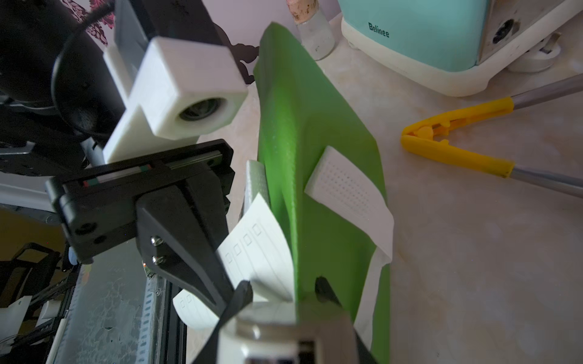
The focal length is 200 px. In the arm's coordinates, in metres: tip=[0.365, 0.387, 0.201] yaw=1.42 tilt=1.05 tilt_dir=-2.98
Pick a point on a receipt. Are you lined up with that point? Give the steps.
Receipt: pixel (255, 252)
Where the gripper would land if lowered straight down: (286, 292)
Offset right in the picture ~ -0.007 m
Offset up in the picture ~ 0.015 m
Picture right, in the arm's axes = (cos(yaw), sin(yaw)) = (cos(1.42), sin(1.42)) = (0.150, 0.989)
Picture up, in the arm's axes = (-sin(yaw), cos(yaw)) = (-0.989, 0.150)
Move = offset right * picture right + offset up * picture up = -0.007 * (0.150, 0.989) + 0.015 * (-0.989, 0.150) = (-0.016, -0.005) m
Target = tip + move = (0.365, 0.387) + (-0.016, -0.005) = (0.349, 0.382) m
Distance to move = sqrt((-0.016)**2 + (-0.005)**2) = 0.017 m
Lined up (within 0.02 m)? 0.017 < 0.02, so yes
